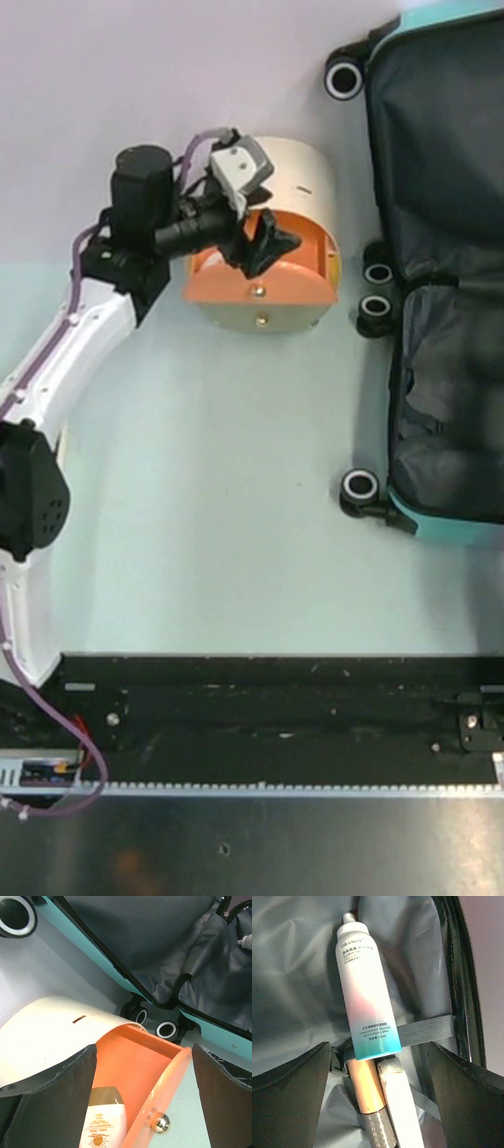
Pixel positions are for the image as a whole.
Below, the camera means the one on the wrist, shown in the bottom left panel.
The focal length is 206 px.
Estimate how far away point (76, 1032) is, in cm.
27.3
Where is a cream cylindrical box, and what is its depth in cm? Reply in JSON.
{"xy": [45, 1032], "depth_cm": 28.3}
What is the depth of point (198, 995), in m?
0.515
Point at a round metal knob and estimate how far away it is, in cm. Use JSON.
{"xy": [159, 1122], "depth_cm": 22.3}
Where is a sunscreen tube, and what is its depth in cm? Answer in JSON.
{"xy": [101, 1122], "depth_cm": 24.8}
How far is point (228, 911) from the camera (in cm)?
53.2
